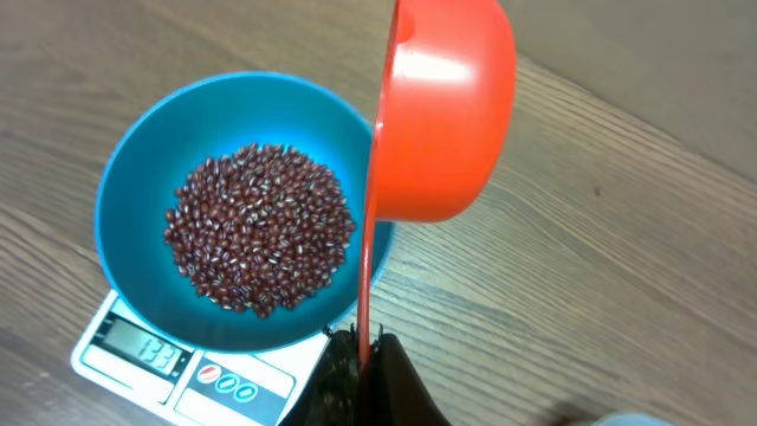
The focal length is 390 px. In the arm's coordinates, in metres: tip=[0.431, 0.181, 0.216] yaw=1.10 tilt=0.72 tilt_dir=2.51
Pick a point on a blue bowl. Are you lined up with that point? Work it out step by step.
Blue bowl: at (240, 108)
Spot straight below the gripper: (336, 330)
Offset right in the image ≈ -0.073 m
Offset up in the image ≈ 0.144 m
Image right, in the arm's axes = (cos(yaw), sin(yaw)) = (cos(1.10), sin(1.10)) = (0.454, 0.891)
Image up, in the arm's axes = (-sin(yaw), cos(yaw)) = (-0.891, 0.454)
Move = offset right × image right + offset up × image up = -0.073 × (0.454, 0.891) + 0.144 × (-0.891, 0.454) = (-0.161, 0.000) m
Goal = tip + move = (0.431, 0.181) + (-0.161, 0.000) = (0.270, 0.181) m
Length of the move = √((-0.161)² + 0.000²) = 0.161 m
Lined up (within 0.02 m)? 0.161 ≥ 0.02, so no
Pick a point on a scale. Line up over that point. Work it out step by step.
Scale: at (198, 386)
Spot straight below the gripper: (336, 330)
Offset right in the image ≈ -0.095 m
Offset up in the image ≈ -0.038 m
Image right, in the arm's axes = (cos(yaw), sin(yaw)) = (cos(1.10), sin(1.10)) = (0.454, 0.891)
Image up, in the arm's axes = (-sin(yaw), cos(yaw)) = (-0.891, 0.454)
Move = offset right × image right + offset up × image up = -0.095 × (0.454, 0.891) + (-0.038) × (-0.891, 0.454) = (-0.009, -0.102) m
Goal = tip + move = (0.431, 0.181) + (-0.009, -0.102) = (0.422, 0.079) m
Length of the move = √((-0.009)² + (-0.102)²) = 0.102 m
Lined up before the move (within 0.02 m)? 0.102 ≥ 0.02, so no
